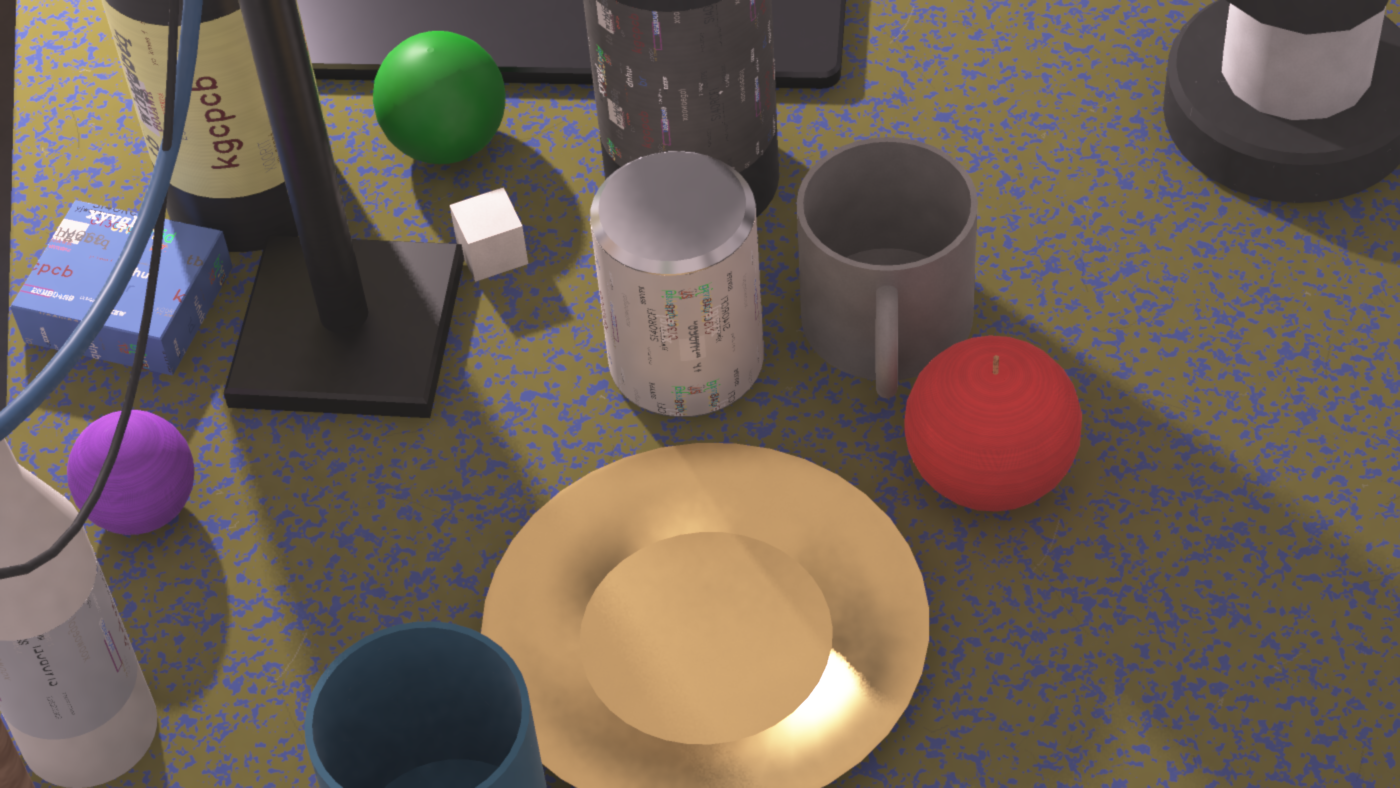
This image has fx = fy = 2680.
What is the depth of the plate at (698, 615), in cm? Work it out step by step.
Real span ≈ 19.5 cm
Edges: (483, 615), (928, 615)
Apparent span = 928 - 483 = 445 px
Distance from the camera = focal length * real span / apparent span = 2680 * 19.5 / 445 = 117.4 cm
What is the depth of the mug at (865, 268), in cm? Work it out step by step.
Real span ≈ 8.0 cm
Edges: (799, 268), (974, 268)
Apparent span = 974 - 799 = 175 px
Distance from the camera = focal length * real span / apparent span = 2680 * 8.0 / 175 = 122.5 cm
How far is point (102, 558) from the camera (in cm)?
122.5
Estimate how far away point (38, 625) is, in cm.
105.7
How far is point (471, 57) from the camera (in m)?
1.329
